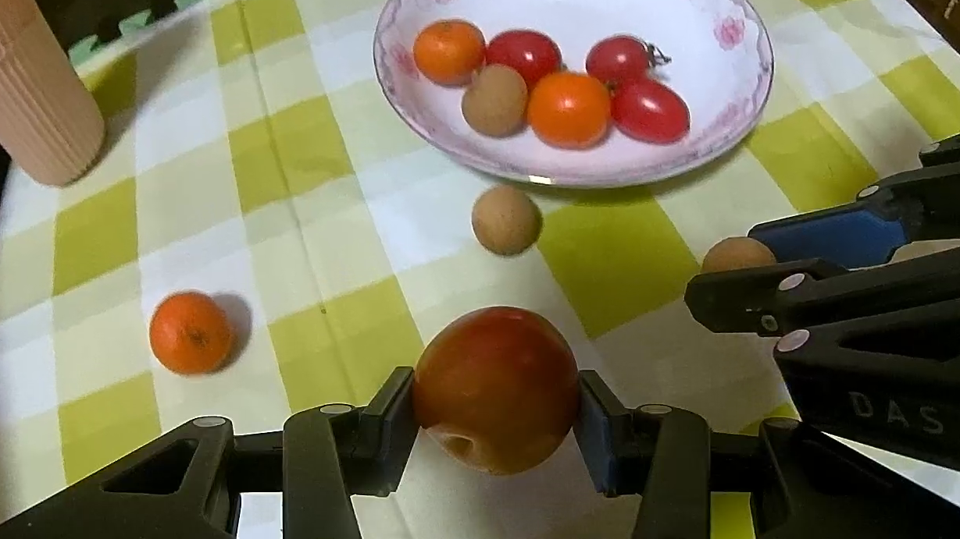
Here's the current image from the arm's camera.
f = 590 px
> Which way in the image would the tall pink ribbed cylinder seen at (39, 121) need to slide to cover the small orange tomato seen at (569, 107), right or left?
right
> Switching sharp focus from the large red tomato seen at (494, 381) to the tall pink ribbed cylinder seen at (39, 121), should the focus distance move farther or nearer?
farther
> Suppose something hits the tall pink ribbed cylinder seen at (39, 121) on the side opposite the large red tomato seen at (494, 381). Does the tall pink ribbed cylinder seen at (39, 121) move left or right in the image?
right
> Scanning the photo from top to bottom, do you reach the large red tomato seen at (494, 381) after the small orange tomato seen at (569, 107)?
yes
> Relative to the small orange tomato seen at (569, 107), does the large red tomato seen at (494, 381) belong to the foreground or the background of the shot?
the foreground
